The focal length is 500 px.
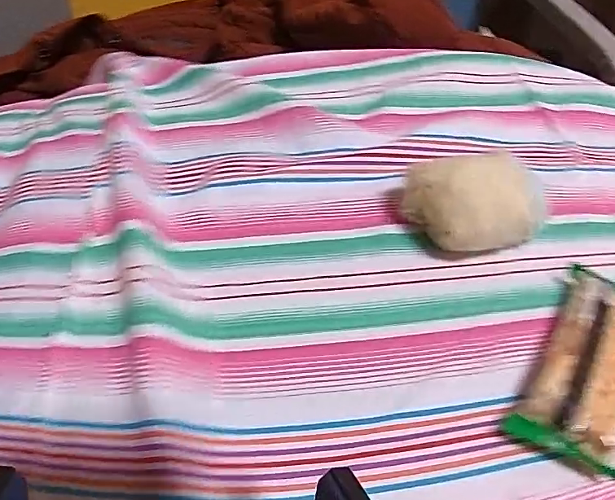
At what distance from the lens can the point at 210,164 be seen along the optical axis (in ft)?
0.993

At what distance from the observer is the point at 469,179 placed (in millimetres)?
246

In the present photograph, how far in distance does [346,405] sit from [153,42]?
2.044 ft

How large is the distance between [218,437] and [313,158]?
18.2 centimetres

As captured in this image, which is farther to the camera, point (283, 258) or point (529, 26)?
point (529, 26)

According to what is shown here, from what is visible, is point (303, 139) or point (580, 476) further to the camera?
point (303, 139)

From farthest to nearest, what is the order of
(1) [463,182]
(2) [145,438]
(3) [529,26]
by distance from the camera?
(3) [529,26], (1) [463,182], (2) [145,438]

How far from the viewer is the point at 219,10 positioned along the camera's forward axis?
2.386 feet

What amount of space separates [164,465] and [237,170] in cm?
17.9

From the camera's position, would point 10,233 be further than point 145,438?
Yes

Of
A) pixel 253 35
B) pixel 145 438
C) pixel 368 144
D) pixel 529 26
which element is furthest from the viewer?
pixel 529 26

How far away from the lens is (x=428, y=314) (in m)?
0.238

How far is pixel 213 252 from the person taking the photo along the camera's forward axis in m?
0.258

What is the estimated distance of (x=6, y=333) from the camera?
21.6 cm

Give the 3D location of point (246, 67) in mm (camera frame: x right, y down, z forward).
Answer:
(-41, -147, 384)

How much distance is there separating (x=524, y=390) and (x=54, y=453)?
0.692 feet

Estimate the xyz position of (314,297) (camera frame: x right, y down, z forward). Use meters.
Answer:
(0.004, 0.023, 0.240)

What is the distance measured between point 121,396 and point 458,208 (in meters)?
0.181

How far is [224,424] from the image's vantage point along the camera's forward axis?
0.193 m

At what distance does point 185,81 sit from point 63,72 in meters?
0.302

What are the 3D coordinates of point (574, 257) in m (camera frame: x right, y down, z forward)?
(0.160, -0.003, 0.268)

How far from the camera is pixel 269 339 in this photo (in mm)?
223

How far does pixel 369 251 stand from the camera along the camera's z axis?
0.859 ft
